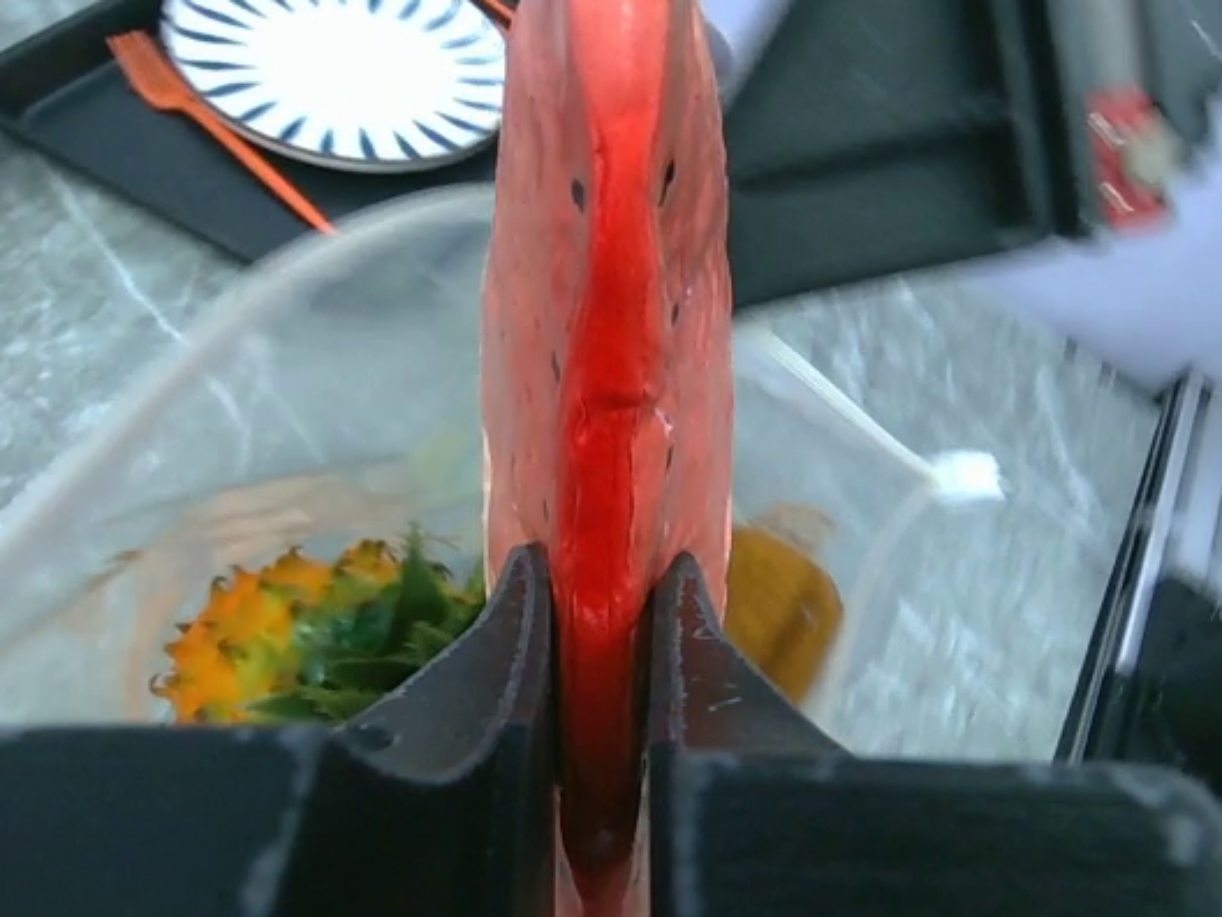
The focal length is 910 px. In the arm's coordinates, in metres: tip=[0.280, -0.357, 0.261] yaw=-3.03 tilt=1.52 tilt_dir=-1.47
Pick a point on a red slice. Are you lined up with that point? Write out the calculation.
Red slice: at (607, 255)
Spot straight below the gripper: (622, 576)
Gap right in the picture ≈ -0.019 m
Gap up in the picture ≈ 0.001 m
Picture right, in the arm's axes = (cos(yaw), sin(yaw)) = (cos(-3.03), sin(-3.03)) = (-0.994, -0.111)
Picture up, in the arm's axes = (-sin(yaw), cos(yaw)) = (0.111, -0.994)
Move = gap right × picture right + gap up × picture up = -0.019 × (-0.994, -0.111) + 0.001 × (0.111, -0.994) = (0.019, 0.001) m
Target = tip + move = (0.280, -0.357) + (0.019, 0.001) = (0.299, -0.356) m
Length of the move = √(0.019² + 0.001²) = 0.019 m
Lined up (within 0.02 m)? 0.019 < 0.02, so yes
